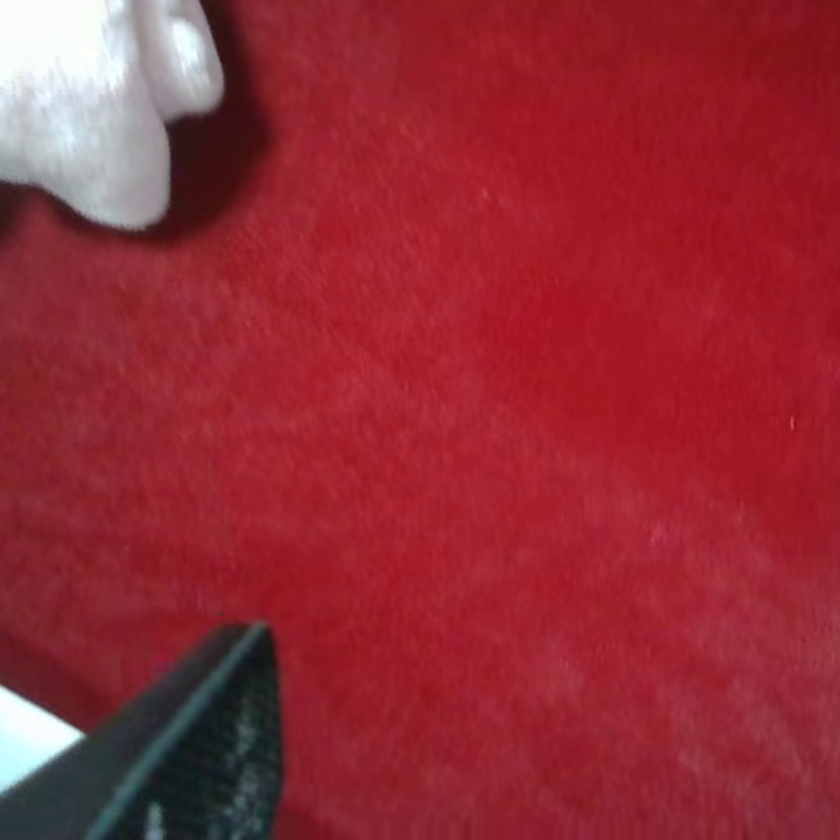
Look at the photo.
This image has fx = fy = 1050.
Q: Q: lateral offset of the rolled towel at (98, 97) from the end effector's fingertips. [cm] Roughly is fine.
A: left 16
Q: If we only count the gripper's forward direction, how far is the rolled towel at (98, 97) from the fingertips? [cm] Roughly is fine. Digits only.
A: 27
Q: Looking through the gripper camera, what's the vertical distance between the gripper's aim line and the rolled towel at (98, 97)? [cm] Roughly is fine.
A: up 4
